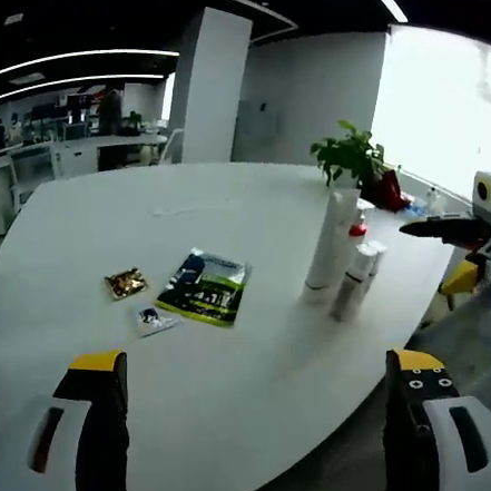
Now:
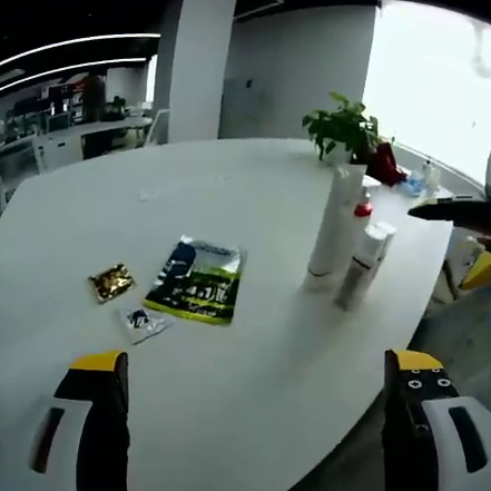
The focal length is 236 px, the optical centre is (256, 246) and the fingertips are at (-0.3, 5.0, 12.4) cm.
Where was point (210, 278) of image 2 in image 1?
[216, 286]
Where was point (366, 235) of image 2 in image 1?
[358, 252]
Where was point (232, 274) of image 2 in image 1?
[236, 284]
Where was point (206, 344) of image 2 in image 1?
[209, 344]
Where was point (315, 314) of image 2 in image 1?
[311, 324]
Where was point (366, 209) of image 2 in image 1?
[361, 230]
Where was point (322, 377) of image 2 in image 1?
[314, 379]
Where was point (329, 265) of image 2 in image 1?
[325, 279]
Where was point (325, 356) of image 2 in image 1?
[318, 360]
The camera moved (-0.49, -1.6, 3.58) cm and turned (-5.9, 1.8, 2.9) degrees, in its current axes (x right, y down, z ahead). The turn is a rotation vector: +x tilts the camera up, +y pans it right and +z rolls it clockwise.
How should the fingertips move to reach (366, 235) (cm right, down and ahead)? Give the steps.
Same point in image 1: (358, 252)
Lens distortion: too large to triangulate
Depth ≈ 25.7 cm
Right of the camera ≈ 13.0 cm
Down from the camera ≈ -1.3 cm
From the fingertips = (right, down, depth) − fingertips = (13.0, -1.3, 25.7) − (-0.3, 5.0, 12.4) = (13.3, -6.3, 13.3) cm
Is that point where the fingertips would close? no
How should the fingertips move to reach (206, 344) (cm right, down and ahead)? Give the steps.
Same point in image 1: (209, 344)
Lens distortion: small
Corrected for the turn = (209, 344) rotated by (5.9, -1.8, -2.9) degrees = (207, 319)
Disparity in y = 319 − 344 = -25 px
Pixels from centre = 319 − 246 = 73 px
Depth = (focal length × move down − pixels from centre × move ahead) ÷ disparity = (236 × (-1.6) − 73 × 3.58) ÷ (-25) = (-377.6 − 261.34) ÷ (-25) = -638.94 ÷ (-25) = 25.6 cm
Right of the camera ≈ -5.9 cm
Down from the camera ≈ 11.5 cm
From the fingertips = (right, down, depth) − fingertips = (-5.9, 11.5, 25.6) − (-0.3, 5.0, 12.4) = (-5.6, 6.5, 13.2) cm
Is that point where the fingertips would close? no
